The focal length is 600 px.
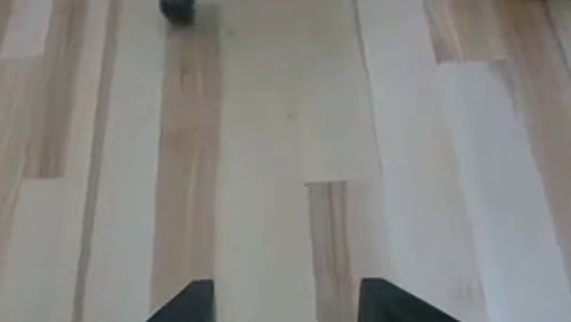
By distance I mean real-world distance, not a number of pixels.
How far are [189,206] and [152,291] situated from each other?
55mm

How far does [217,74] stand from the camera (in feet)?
1.32

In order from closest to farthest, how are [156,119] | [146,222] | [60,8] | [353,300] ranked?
[353,300], [146,222], [156,119], [60,8]

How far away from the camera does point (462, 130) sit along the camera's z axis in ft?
1.23

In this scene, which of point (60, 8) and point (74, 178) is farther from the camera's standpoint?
point (60, 8)

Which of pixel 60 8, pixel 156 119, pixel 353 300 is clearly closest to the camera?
pixel 353 300

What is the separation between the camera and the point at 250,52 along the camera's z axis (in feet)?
1.35

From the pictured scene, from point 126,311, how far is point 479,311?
0.617 ft

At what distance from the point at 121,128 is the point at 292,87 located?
11.4cm

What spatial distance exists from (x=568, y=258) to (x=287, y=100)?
18.4cm

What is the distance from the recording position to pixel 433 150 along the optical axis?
14.44 inches

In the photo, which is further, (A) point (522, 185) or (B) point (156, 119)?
(B) point (156, 119)

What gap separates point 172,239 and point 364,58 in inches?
6.80

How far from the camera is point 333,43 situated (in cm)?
41.1

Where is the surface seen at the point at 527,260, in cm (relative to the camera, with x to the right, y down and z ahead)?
(12.9, 5.3, 33.1)

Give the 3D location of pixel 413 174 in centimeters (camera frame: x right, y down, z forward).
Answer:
(7.3, 0.9, 35.9)

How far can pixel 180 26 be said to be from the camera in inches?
16.70

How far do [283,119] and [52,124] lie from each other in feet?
0.50

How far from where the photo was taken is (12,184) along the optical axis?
365mm

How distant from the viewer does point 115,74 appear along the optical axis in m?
0.40

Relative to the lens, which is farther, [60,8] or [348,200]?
[60,8]

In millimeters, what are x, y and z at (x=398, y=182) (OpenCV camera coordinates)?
(65, 13, 357)

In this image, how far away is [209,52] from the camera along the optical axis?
0.41 meters
